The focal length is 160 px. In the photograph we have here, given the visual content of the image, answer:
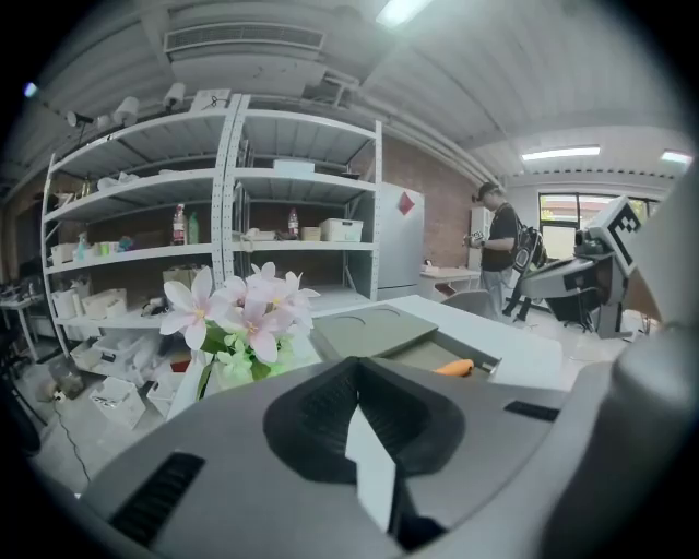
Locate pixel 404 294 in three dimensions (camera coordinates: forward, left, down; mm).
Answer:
(1478, -497, 143)

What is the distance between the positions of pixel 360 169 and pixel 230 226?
1.547 m

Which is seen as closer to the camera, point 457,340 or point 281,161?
point 457,340

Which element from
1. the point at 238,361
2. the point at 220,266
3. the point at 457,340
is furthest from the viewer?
the point at 220,266

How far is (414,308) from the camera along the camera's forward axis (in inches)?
23.43

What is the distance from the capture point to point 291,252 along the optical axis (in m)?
1.519

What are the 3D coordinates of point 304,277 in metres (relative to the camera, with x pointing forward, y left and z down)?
(1.617, 0.469, -0.010)

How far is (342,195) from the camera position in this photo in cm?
127.1

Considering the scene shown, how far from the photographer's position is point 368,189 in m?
1.043

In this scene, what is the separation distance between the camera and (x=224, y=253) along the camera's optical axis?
2.534 ft

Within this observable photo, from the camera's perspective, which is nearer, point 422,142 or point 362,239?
point 362,239

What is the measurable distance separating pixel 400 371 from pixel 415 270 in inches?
59.23

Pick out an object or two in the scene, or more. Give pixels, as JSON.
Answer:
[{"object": "person", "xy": [502, 246]}]

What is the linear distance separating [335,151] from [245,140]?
80.9 centimetres

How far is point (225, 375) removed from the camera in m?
0.114

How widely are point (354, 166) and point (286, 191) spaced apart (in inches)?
37.94

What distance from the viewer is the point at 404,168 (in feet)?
6.329

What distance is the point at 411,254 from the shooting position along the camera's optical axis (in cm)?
140.9
